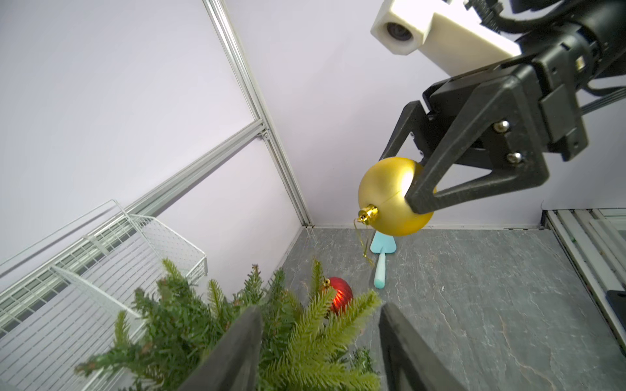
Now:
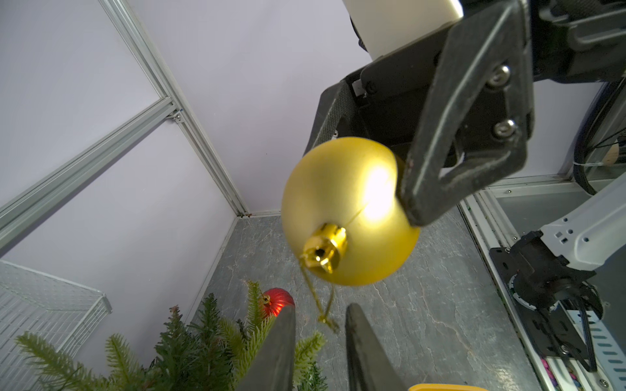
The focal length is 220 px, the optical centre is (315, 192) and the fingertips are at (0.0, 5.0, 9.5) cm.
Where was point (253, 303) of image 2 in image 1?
[315, 280]
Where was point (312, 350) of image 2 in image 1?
[366, 308]
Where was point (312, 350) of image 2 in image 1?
[365, 308]
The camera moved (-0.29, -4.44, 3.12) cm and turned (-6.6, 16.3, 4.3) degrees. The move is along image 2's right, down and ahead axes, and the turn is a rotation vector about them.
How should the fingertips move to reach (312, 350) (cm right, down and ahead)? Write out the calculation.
Match in image 1: (366, 308)
Lens distortion: small
Without the rotation = (366, 308) rotated by (6.6, -16.3, -4.3) degrees = (309, 273)
Parallax in y = 273 - 350 = -77 px
Pixels from centre = 273 - 192 = 81 px
Depth = (focal length * move down - pixels from centre * move ahead) / parallax = (220 * (-4.44) - 81 * 3.12) / (-77) = (-976.8 - 252.72) / (-77) = -1229.52 / (-77) = 16.0 cm
Right of the camera: about -0.2 cm
Down from the camera: about 10.8 cm
From the fingertips = (right, down, depth) - fingertips = (-0.2, 10.8, 16.0) - (0.0, 5.0, 9.5) = (-0.2, 5.8, 6.5) cm
Between the fingers? no
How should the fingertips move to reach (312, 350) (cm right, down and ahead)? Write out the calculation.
Match in image 1: (365, 308)
Lens distortion: small
Without the rotation = (365, 308) rotated by (6.6, -16.3, -4.3) degrees = (308, 273)
Parallax in y = 273 - 350 = -77 px
Pixels from centre = 273 - 192 = 81 px
Depth = (focal length * move down - pixels from centre * move ahead) / parallax = (220 * (-4.44) - 81 * 3.12) / (-77) = (-976.8 - 252.72) / (-77) = -1229.52 / (-77) = 16.0 cm
Right of the camera: about -0.3 cm
Down from the camera: about 10.7 cm
From the fingertips = (right, down, depth) - fingertips = (-0.3, 10.7, 16.0) - (0.0, 5.0, 9.5) = (-0.3, 5.7, 6.5) cm
Between the fingers? no
